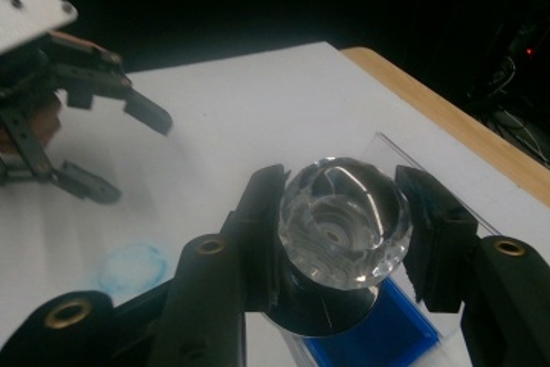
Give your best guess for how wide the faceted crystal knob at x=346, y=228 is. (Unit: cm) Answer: 3.5 centimetres
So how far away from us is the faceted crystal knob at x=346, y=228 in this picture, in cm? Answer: 9.0 centimetres
